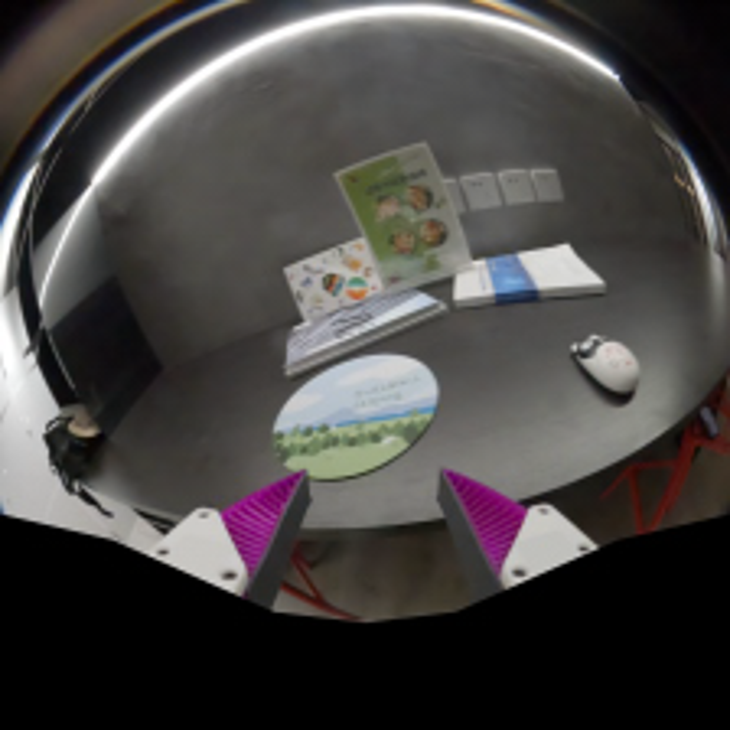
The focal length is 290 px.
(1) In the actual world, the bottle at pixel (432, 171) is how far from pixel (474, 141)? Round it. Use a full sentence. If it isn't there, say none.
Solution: none
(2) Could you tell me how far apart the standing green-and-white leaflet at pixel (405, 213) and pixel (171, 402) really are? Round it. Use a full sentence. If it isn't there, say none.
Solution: Between the standing green-and-white leaflet at pixel (405, 213) and pixel (171, 402), the distance is 74 centimetres.
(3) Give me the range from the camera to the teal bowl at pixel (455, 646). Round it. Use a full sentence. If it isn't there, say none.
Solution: none
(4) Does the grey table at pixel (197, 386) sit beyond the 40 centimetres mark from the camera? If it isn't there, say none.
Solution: yes
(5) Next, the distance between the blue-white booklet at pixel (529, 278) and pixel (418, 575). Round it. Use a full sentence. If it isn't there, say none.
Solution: Measured point to point, the blue-white booklet at pixel (529, 278) and pixel (418, 575) are 113 centimetres apart.
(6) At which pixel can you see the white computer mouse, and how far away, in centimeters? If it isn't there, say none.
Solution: (607, 363), 21 centimetres
